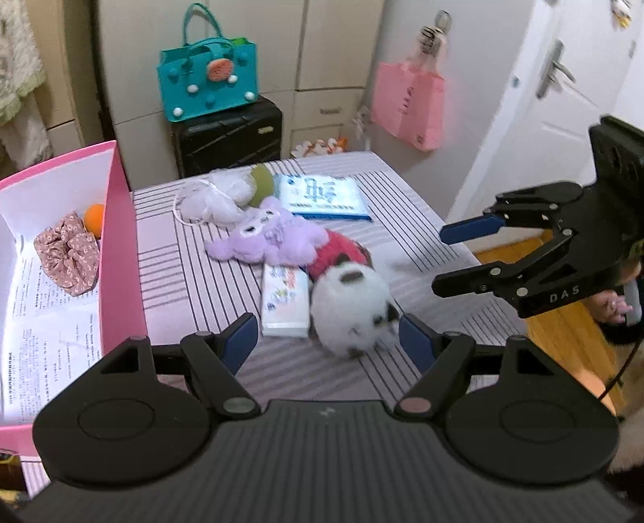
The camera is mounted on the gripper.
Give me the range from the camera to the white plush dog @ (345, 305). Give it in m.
0.227 metres
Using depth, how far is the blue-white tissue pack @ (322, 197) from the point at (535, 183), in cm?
116.0 centimetres
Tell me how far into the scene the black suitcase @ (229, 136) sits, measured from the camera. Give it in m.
0.839 metres
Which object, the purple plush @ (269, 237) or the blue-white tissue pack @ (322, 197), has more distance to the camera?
the blue-white tissue pack
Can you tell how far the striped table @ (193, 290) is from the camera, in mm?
283 millimetres
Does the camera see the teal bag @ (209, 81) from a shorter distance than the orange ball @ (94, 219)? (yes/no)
no
